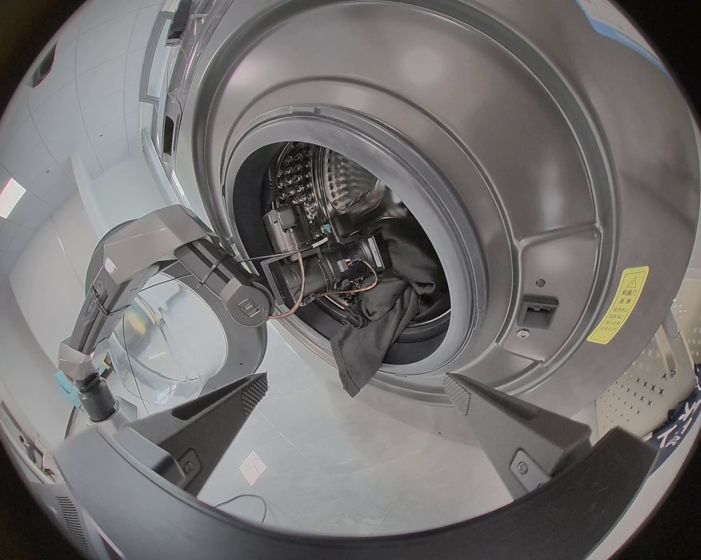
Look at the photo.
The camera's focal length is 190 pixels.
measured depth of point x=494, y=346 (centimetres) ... 11.7
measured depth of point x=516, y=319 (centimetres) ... 9.1
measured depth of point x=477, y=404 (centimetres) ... 6.4
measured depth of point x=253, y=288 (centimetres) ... 19.5
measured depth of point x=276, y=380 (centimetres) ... 64.8
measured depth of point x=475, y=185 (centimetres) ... 6.6
